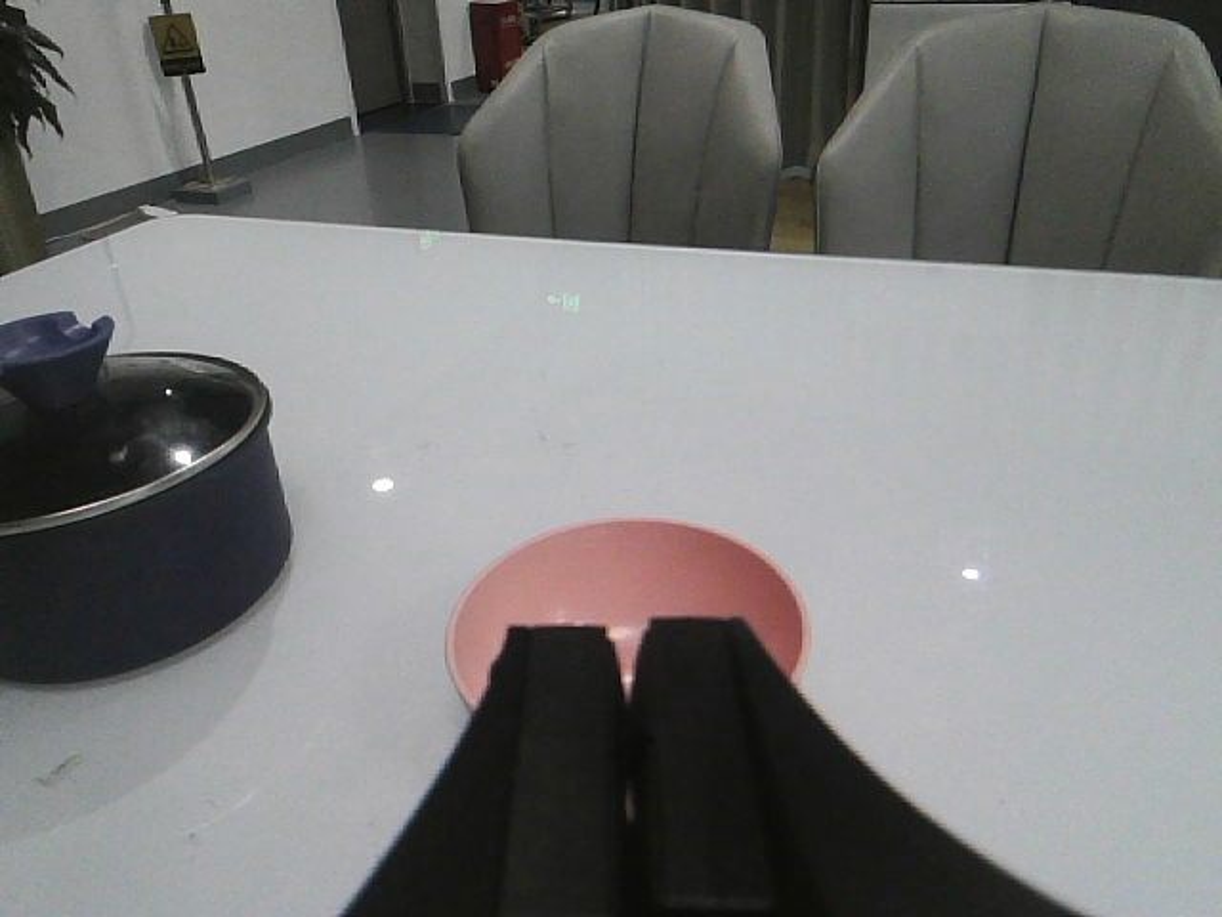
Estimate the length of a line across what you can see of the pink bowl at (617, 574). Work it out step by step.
True size ≈ 13.1 cm
Opposite edges: (451, 621), (795, 588)
Apparent size = √((795 - 451)² + (621 - 588)²) = 346 px
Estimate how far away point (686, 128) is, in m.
1.321
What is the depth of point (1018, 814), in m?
0.338
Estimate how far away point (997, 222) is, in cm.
119.9
